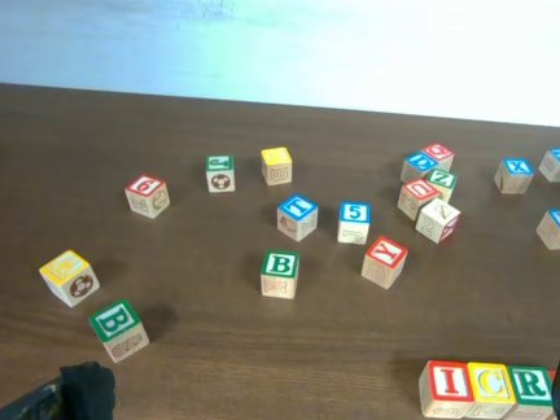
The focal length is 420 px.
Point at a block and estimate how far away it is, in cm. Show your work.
Location: (68, 274)
Opposite edges: (57, 258), (84, 299)
Span in the image = √((84 - 57)² + (299 - 258)²) = 49 px
True span ≈ 4.2 cm
Distance from the camera = focal length × true span / span in the image = 420 × 4.2 / 49 = 36.0 cm
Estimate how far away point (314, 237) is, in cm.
43.9
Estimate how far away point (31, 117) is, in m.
0.574
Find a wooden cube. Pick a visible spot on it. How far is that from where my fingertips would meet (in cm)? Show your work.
Where the fingertips would meet: at (315, 383), depth ≈ 9.5 cm
Wooden cube: at (117, 323), depth ≈ 31.9 cm
Ahead = object depth - fingertip depth = 31.9 - 9.5 = 22.4 cm
Right of the fingertips ≈ -15.3 cm
Down from the fingertips ≈ 3.4 cm
Straight-line distance = √(ahead² + right² + down²) = √(22.4² + (-15.3)² + 3.4²) = 27.3 cm
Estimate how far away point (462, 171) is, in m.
0.539
